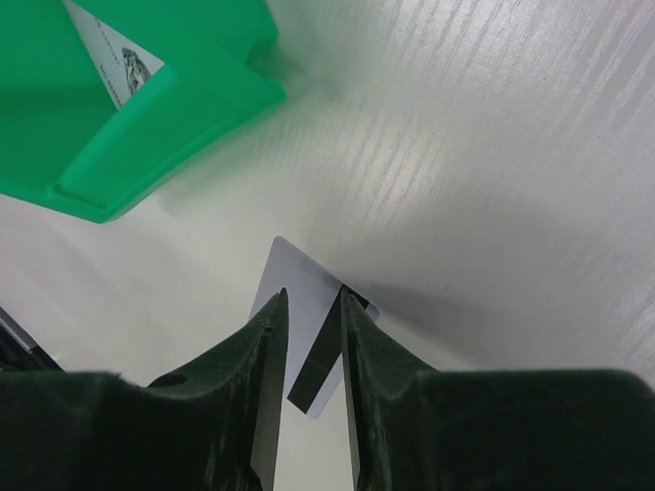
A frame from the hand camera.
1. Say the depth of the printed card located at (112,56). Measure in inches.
About 6.8 in.
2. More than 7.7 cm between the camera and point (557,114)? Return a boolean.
True
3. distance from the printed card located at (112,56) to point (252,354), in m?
About 0.156 m.
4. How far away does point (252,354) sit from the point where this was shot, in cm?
About 8.9 cm.
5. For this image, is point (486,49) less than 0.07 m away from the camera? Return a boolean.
False
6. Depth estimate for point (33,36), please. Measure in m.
About 0.170 m.
